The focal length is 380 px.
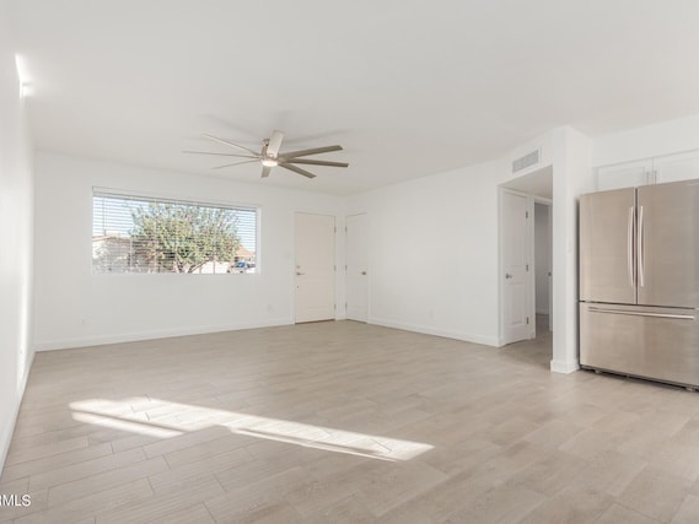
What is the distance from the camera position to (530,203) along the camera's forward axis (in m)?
5.94

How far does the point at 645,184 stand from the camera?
13.5 ft

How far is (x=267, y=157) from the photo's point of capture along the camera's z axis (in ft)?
13.1

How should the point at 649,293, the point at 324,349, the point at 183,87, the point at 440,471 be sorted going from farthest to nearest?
the point at 324,349, the point at 649,293, the point at 183,87, the point at 440,471

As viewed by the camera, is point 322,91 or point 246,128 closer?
point 322,91

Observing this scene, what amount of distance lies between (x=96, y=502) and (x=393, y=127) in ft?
12.5

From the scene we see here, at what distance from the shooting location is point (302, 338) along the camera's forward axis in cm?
582

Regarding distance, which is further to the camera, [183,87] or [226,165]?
[226,165]

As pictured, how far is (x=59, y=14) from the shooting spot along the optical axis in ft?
7.21

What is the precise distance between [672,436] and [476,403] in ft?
4.01

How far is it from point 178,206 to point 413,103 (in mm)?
4189

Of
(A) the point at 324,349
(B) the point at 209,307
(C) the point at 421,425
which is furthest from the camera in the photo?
(B) the point at 209,307

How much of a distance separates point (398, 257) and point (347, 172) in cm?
184

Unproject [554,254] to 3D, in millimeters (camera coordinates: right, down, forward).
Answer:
(2272, -83, 4259)

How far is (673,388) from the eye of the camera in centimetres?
357

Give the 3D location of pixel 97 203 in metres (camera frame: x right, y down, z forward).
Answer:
(-3.59, -0.84, 5.26)

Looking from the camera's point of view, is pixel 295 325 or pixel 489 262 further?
pixel 295 325

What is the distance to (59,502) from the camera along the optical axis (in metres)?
1.73

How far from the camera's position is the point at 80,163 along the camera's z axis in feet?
16.6

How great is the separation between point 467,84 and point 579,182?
208 cm

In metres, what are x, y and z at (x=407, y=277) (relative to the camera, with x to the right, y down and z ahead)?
(1.00, 0.28, 6.61)

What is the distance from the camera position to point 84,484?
1.88 meters

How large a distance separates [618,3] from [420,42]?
1104 mm
